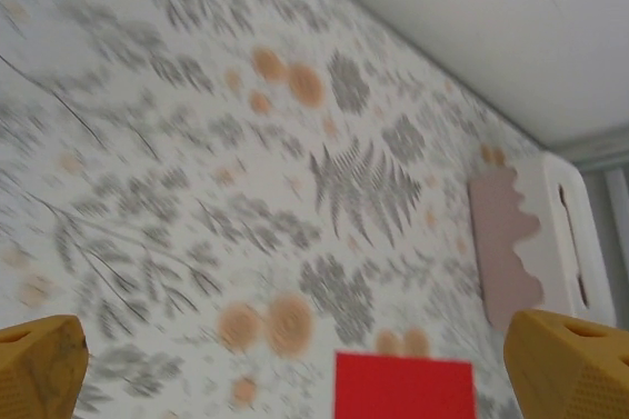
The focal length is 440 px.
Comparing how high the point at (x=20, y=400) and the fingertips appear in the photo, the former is lower.
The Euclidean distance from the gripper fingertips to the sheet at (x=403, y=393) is 32 centimeters.
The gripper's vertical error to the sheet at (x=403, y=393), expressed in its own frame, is 25 centimeters down.
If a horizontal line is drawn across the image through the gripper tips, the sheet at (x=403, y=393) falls below it.
